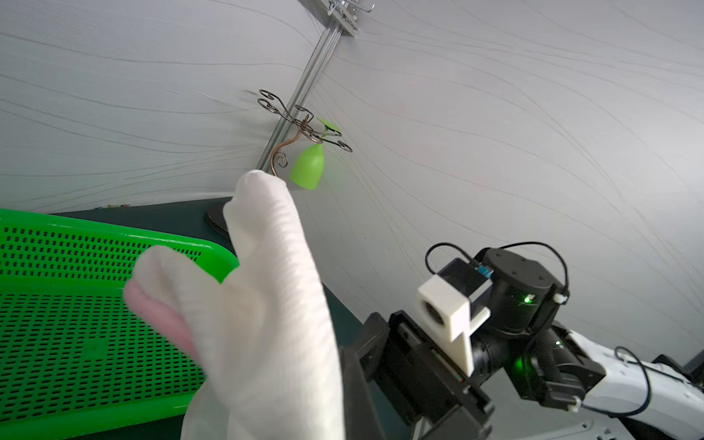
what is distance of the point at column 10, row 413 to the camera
27.9 centimetres
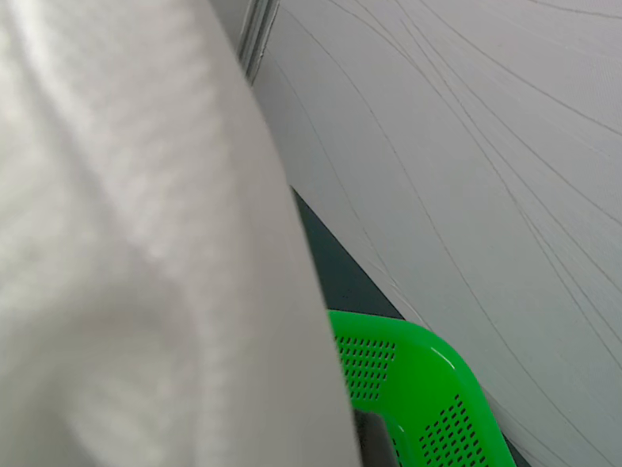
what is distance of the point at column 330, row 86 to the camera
78.8 centimetres
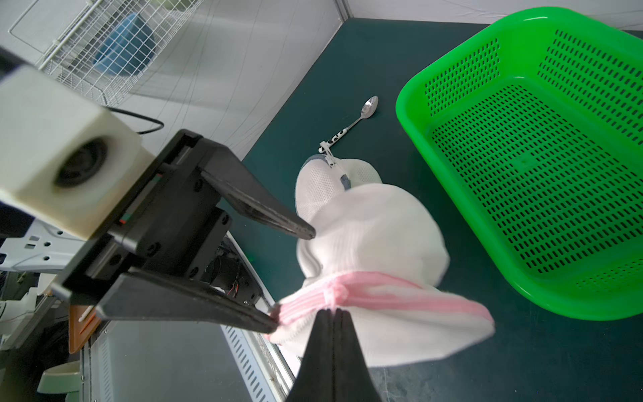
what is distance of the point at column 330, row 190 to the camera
38.6 centimetres
